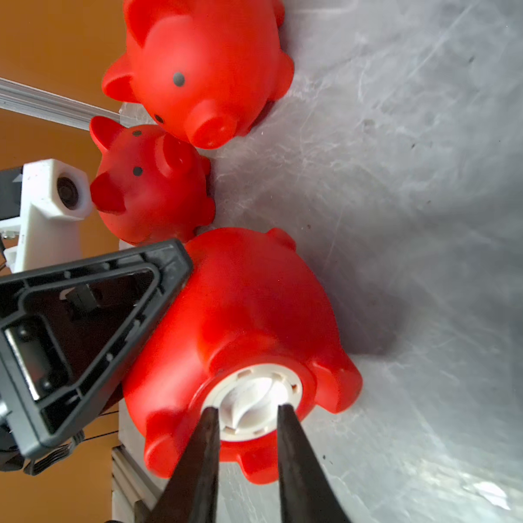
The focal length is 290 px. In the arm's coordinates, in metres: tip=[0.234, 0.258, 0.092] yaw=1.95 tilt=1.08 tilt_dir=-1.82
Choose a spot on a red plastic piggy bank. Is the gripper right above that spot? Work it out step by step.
Red plastic piggy bank: at (203, 66)
Where the gripper would land: (348, 392)
Gap right in the image ≈ -0.065 m
Gap up in the image ≈ 0.156 m
Image right, in the arm's axes = (cos(yaw), sin(yaw)) = (cos(1.95), sin(1.95)) = (-0.370, 0.929)
Image up, in the arm's axes = (-sin(yaw), cos(yaw)) = (-0.929, -0.370)
Move = gap right × image right + gap up × image up = -0.065 × (-0.370, 0.929) + 0.156 × (-0.929, -0.370) = (-0.121, -0.118) m
Goal = tip + move = (0.234, 0.258) + (-0.121, -0.118) = (0.113, 0.140) m
Length of the move = √((-0.121)² + (-0.118)²) = 0.169 m
Lined up (within 0.02 m)? 0.169 ≥ 0.02, so no
